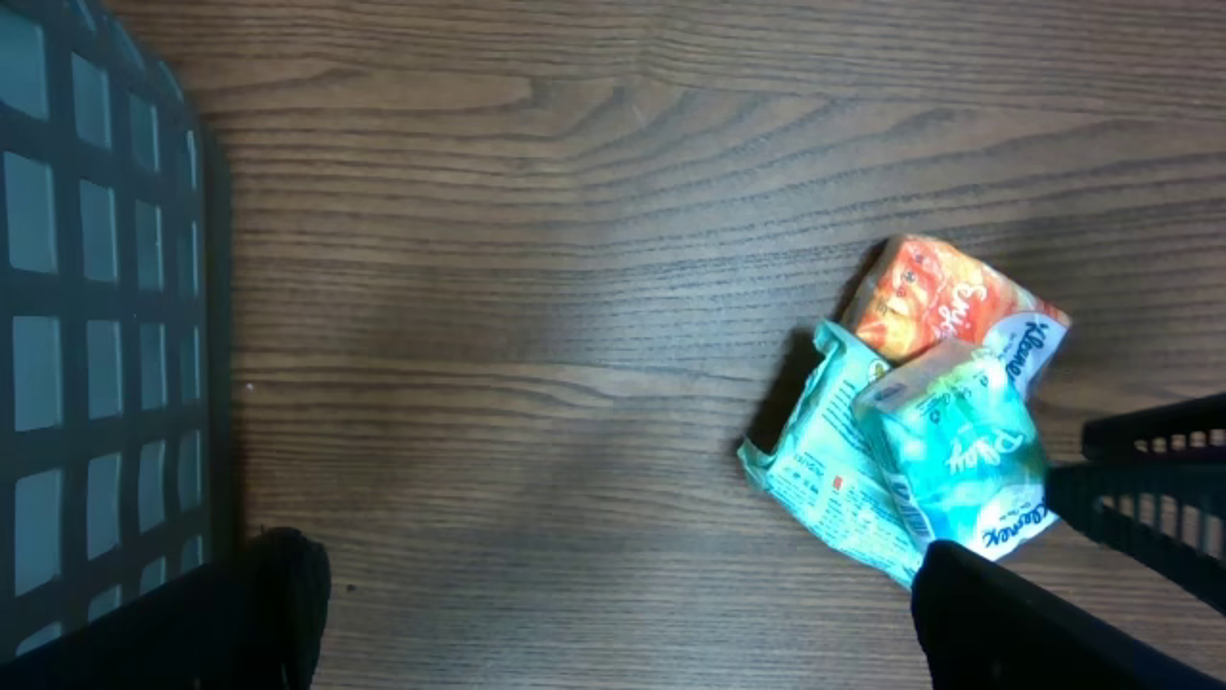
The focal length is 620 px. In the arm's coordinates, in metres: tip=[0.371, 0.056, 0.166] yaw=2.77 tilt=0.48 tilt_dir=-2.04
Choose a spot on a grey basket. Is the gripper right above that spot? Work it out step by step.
Grey basket: pixel (117, 501)
Spot straight below the gripper: (593, 432)
Gap right in the image ~ -0.131 m
Gap up in the image ~ -0.008 m
Image right, in the arm's axes = (cos(yaw), sin(yaw)) = (cos(2.77), sin(2.77)) = (-0.932, 0.363)
Image up, in the arm's axes = (-sin(yaw), cos(yaw)) = (-0.363, -0.932)
Move = gap right * image right + gap up * image up = -0.131 * (-0.932, 0.363) + (-0.008) * (-0.363, -0.932) = (0.125, -0.040) m
Target = tip + move = (0.371, 0.056) + (0.125, -0.040) = (0.496, 0.016) m
Distance to move = sqrt(0.125**2 + (-0.040)**2) = 0.131 m
Lined up (within 0.02 m)? 0.131 >= 0.02, so no
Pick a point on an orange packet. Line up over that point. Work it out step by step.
Orange packet: pixel (933, 296)
Spot straight below the gripper: (593, 432)
Gap right in the image ~ 0.136 m
Gap up in the image ~ 0.058 m
Image right, in the arm's axes = (cos(yaw), sin(yaw)) = (cos(2.77), sin(2.77)) = (-0.932, 0.363)
Image up, in the arm's axes = (-sin(yaw), cos(yaw)) = (-0.363, -0.932)
Move = gap right * image right + gap up * image up = 0.136 * (-0.932, 0.363) + 0.058 * (-0.363, -0.932) = (-0.148, -0.005) m
Target = tip + move = (0.371, 0.056) + (-0.148, -0.005) = (0.223, 0.051) m
Distance to move = sqrt((-0.148)**2 + (-0.005)**2) = 0.148 m
Lined up to begin with (within 0.02 m)? 0.148 >= 0.02, so no
